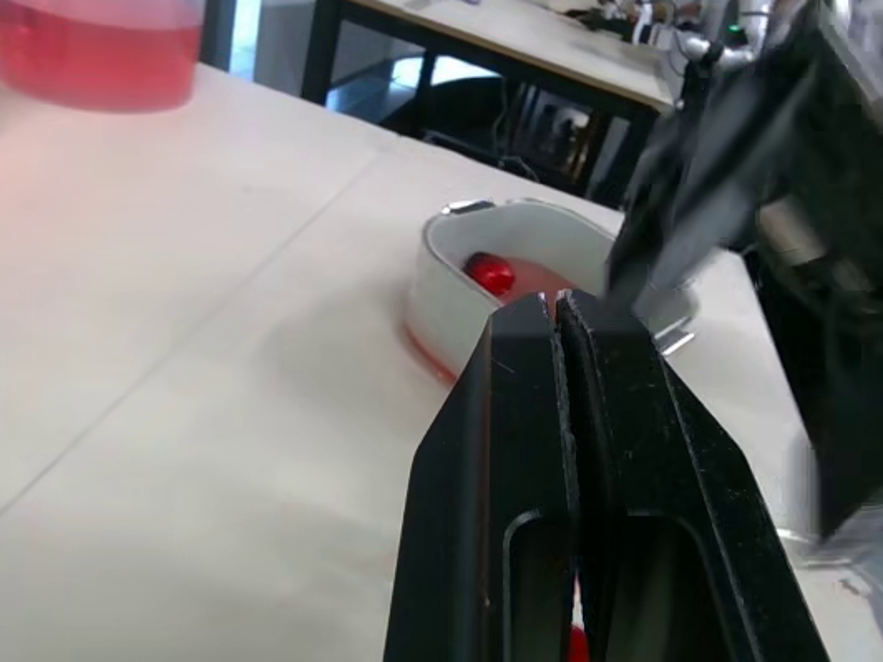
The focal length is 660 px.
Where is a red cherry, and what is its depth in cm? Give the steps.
Pixel: (483, 267)
Edge pixels: (470, 257), (512, 286)
Size in pixels = sqrt((512 - 470)^2 + (286 - 257)^2) = 51 px
Physical size: about 3.3 cm
Depth = focal length * physical size / size in pixels = 660 * 3.3 / 51 = 42.7 cm
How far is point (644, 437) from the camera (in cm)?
6.3
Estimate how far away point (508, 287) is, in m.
0.431
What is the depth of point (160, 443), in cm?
29.0
